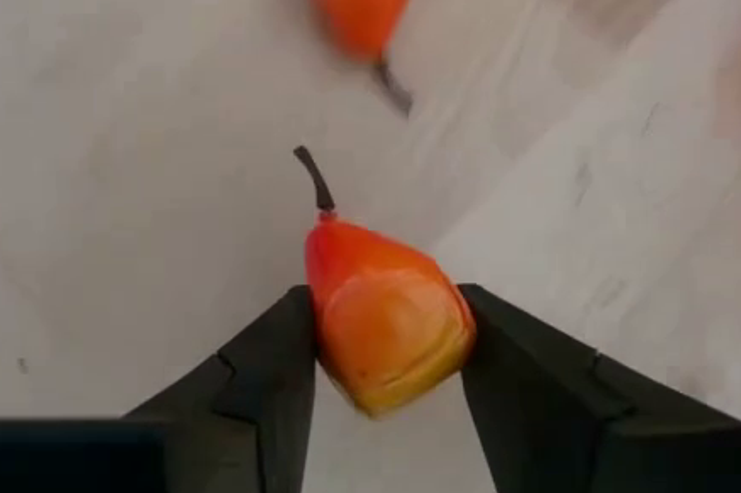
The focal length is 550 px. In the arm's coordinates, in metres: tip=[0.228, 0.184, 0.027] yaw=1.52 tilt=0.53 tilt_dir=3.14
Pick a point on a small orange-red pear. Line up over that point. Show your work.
Small orange-red pear: at (392, 312)
Spot straight below the gripper: (382, 305)
Gap right in the image ≈ 0.000 m
Gap up in the image ≈ -0.001 m
Image right, in the arm's axes = (cos(yaw), sin(yaw)) = (cos(1.52), sin(1.52)) = (0.051, 0.999)
Image up, in the arm's axes = (-sin(yaw), cos(yaw)) = (-0.999, 0.051)
Move = gap right · image right + gap up · image up = 0.000 · (0.051, 0.999) + (-0.001) · (-0.999, 0.051) = (0.001, 0.000) m
Goal = tip + move = (0.228, 0.184) + (0.001, 0.000) = (0.229, 0.184) m
Length of the move = √(0.001² + 0.000²) = 0.001 m
Lined up before the move (within 0.02 m)? 0.001 < 0.02, so yes
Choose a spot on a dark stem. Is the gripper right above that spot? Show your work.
Dark stem: at (324, 202)
Spot straight below the gripper: (382, 305)
Gap right in the image ≈ -0.012 m
Gap up in the image ≈ 0.026 m
Image right, in the arm's axes = (cos(yaw), sin(yaw)) = (cos(1.52), sin(1.52)) = (0.051, 0.999)
Image up, in the arm's axes = (-sin(yaw), cos(yaw)) = (-0.999, 0.051)
Move = gap right · image right + gap up · image up = -0.012 · (0.051, 0.999) + 0.026 · (-0.999, 0.051) = (-0.027, -0.011) m
Goal = tip + move = (0.228, 0.184) + (-0.027, -0.011) = (0.201, 0.173) m
Length of the move = √((-0.027)² + (-0.011)²) = 0.029 m
Lined up (within 0.02 m)? 0.029 ≥ 0.02, so no
